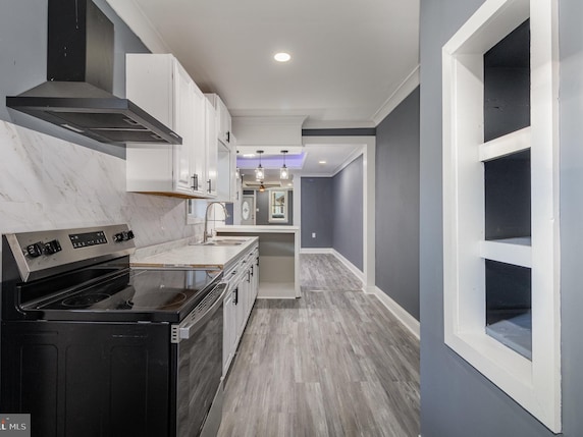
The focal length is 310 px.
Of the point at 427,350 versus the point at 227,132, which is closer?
the point at 427,350

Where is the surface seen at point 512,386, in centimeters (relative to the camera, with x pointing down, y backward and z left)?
(51, -94, -67)

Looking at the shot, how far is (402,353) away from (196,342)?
218 cm

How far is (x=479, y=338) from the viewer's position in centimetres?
121

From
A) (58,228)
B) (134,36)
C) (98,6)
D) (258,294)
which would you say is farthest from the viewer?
(258,294)

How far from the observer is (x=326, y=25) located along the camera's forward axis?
7.50ft

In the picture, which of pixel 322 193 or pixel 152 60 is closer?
pixel 152 60

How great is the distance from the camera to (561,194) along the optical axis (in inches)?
31.3

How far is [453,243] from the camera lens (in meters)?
1.27

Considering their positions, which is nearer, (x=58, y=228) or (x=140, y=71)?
(x=58, y=228)

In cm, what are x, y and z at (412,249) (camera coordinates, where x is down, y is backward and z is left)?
(33, -338, -132)

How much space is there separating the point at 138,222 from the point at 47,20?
1230 millimetres

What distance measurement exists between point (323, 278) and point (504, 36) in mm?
5131

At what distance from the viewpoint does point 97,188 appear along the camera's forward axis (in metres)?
1.70

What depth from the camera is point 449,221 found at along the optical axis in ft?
4.23

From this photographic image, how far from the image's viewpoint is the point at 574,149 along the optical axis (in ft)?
2.50

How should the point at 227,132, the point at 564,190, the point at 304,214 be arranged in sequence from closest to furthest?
1. the point at 564,190
2. the point at 227,132
3. the point at 304,214

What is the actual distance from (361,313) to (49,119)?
3594 mm

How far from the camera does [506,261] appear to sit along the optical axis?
109 centimetres

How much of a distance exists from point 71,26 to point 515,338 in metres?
2.31

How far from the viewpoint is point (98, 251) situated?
1533 mm

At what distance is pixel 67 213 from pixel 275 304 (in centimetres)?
311

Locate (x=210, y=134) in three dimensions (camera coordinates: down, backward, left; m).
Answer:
(-0.77, -2.81, 0.75)
